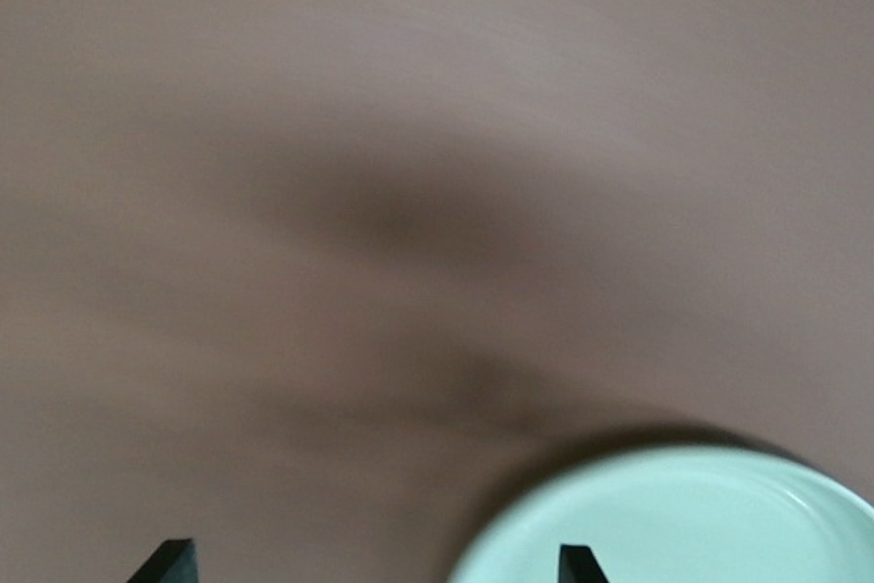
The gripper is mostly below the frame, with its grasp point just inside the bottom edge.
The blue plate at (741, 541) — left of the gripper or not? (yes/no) No.
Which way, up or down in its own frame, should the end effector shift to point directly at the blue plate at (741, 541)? Down.
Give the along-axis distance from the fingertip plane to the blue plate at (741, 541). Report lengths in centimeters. Approximately 9.3 cm.
